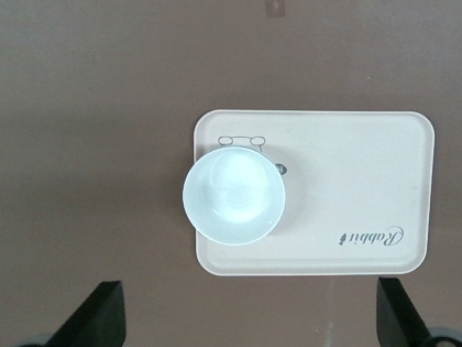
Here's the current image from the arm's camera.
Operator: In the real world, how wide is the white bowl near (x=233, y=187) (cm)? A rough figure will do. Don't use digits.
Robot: Twelve centimetres
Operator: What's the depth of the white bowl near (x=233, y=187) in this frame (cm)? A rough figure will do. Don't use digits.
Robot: Fifty-four centimetres
